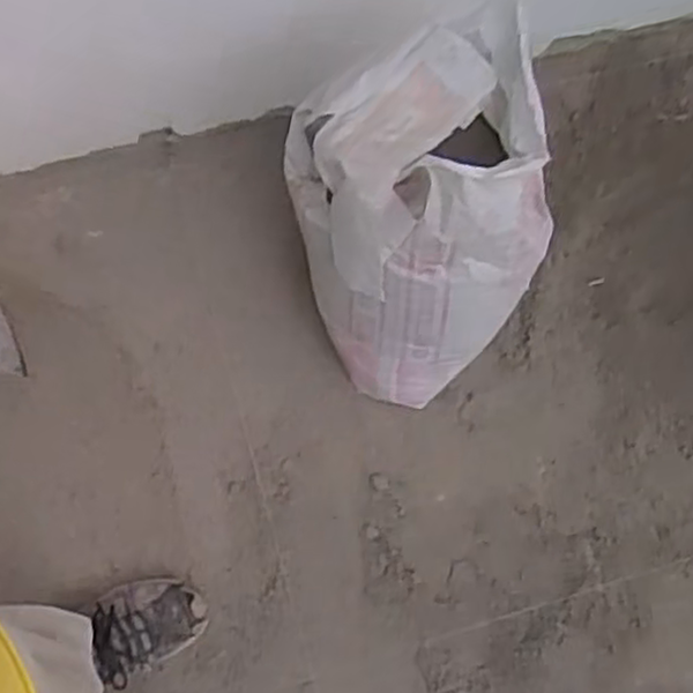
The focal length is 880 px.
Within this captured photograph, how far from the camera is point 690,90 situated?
5.026 ft

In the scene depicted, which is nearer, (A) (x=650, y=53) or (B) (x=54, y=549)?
(B) (x=54, y=549)

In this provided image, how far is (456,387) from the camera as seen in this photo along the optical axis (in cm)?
132.5

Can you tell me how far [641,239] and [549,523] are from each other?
48.8 cm

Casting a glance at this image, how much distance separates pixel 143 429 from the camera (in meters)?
1.262

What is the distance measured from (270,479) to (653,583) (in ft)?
1.864

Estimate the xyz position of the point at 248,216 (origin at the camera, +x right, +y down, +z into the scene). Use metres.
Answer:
(-0.147, -0.195, 1.329)

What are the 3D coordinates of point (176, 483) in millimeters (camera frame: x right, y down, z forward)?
(-243, 195, 1242)

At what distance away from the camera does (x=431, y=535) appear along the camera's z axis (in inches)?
49.64

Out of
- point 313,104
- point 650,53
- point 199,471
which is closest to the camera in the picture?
point 313,104

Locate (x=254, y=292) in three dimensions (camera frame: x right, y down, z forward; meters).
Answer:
(-0.139, -0.081, 1.335)

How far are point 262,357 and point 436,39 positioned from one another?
51.1 centimetres

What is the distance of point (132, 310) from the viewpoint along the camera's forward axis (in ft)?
4.545

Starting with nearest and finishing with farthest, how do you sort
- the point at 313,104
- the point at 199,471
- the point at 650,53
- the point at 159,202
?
the point at 313,104 → the point at 199,471 → the point at 159,202 → the point at 650,53

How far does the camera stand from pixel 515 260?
1.093 m

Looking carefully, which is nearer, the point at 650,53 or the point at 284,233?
the point at 284,233

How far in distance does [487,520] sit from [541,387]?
0.733 feet

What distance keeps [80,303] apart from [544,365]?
0.731m

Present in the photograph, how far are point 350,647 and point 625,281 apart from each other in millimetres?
711

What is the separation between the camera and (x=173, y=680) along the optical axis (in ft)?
3.774

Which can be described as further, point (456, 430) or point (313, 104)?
point (456, 430)

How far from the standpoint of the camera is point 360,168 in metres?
1.039

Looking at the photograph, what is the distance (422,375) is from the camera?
1.268m
